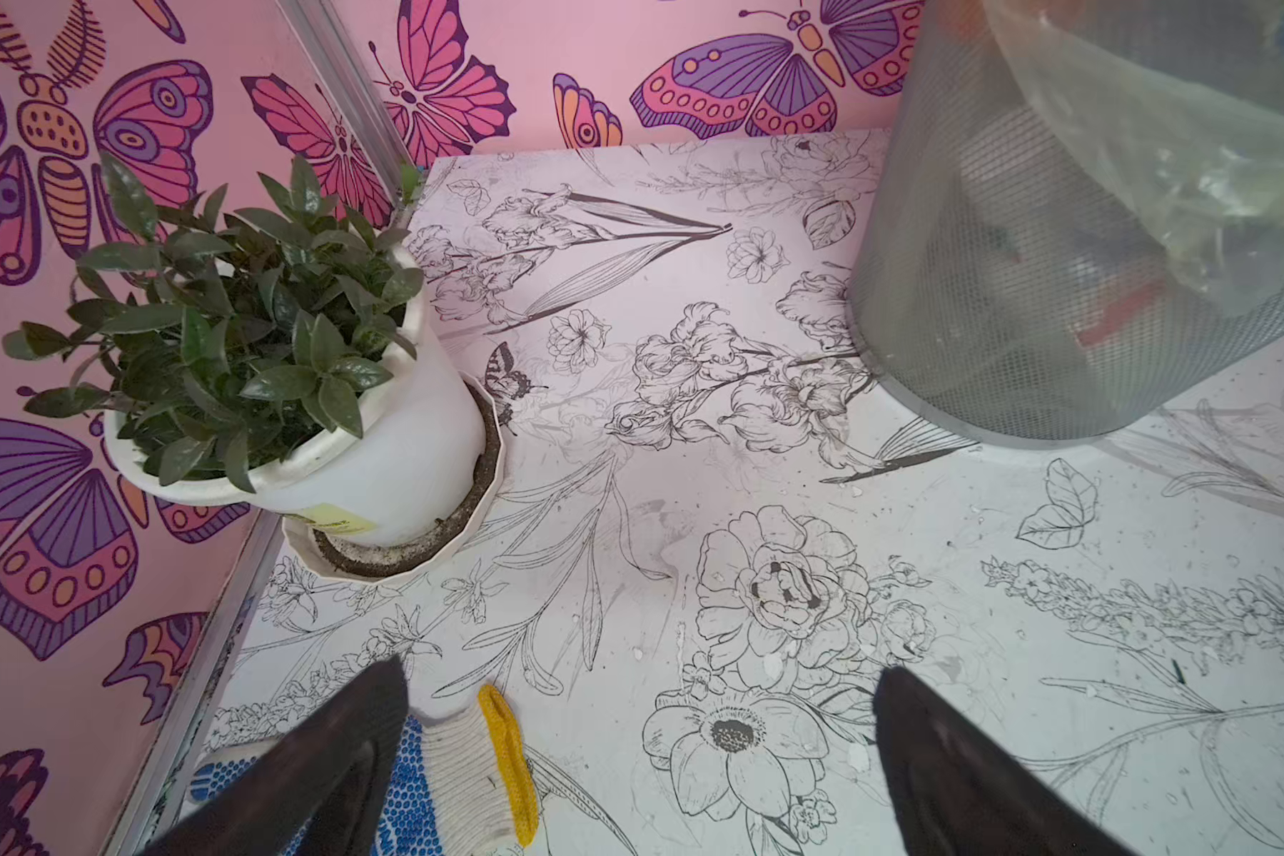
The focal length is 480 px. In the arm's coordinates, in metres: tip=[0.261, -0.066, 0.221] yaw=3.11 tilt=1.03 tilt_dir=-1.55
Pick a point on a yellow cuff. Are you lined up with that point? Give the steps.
Yellow cuff: at (508, 766)
Where the gripper would land if lowered straight down: (673, 724)
Error right in the image ~ -0.091 m
Error up in the image ~ -0.018 m
Image right, in the arm's axes = (cos(yaw), sin(yaw)) = (cos(3.11), sin(3.11)) = (-1.000, 0.032)
Image up, in the arm's axes = (-sin(yaw), cos(yaw)) = (-0.032, -1.000)
Move = error right * image right + error up * image up = -0.091 * (-1.000, 0.032) + (-0.018) * (-0.032, -1.000) = (0.092, 0.015) m
Target = tip + move = (0.261, -0.066) + (0.092, 0.015) = (0.353, -0.051) m
Length of the move = sqrt(0.092**2 + 0.015**2) = 0.093 m
Lined up (within 0.02 m)? 0.093 >= 0.02, so no
